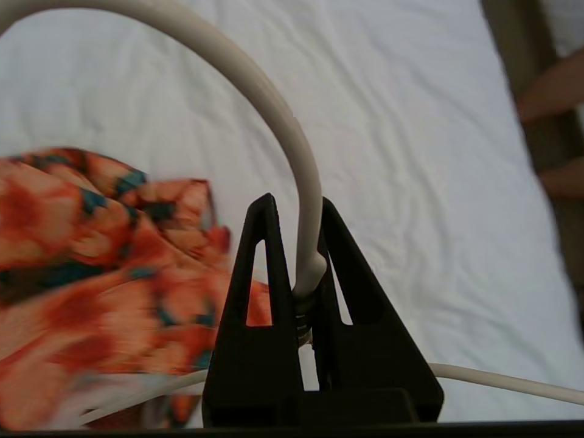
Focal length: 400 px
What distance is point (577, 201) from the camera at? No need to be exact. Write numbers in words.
One hundred fifty-six centimetres

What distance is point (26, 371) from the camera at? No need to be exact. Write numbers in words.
Thirty-one centimetres

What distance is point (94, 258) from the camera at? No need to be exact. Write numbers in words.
Thirty-six centimetres

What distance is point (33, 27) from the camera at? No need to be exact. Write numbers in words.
Forty-six centimetres

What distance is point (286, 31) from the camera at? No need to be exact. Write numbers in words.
Fifty-nine centimetres

